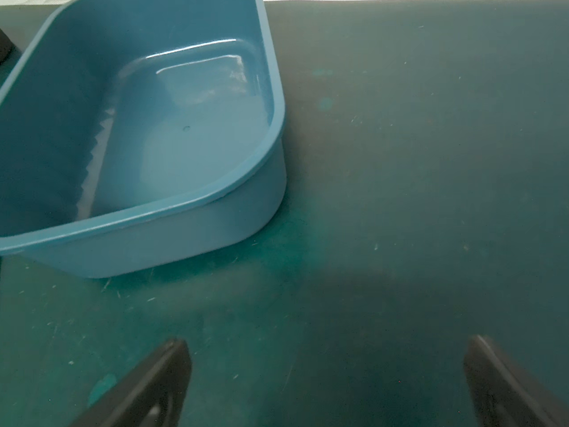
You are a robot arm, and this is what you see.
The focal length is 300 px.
Depth to pixel [490, 11], please. 30 cm
How far away from the viewer does pixel [492, 56] sit? 26 cm
Tell me how far into the scene pixel [60, 38] sits, measured from the camera. 24 cm
which of pixel [69, 111] and pixel [468, 19] does the camera see from farther away Pixel [468, 19]
closer one? pixel [40, 73] / pixel [426, 60] Pixel [40, 73]
Please estimate how far pixel [426, 60] lies from pixel [69, 111]. 31 cm
How far is pixel [60, 38] from pixel [40, 73]? 4 cm
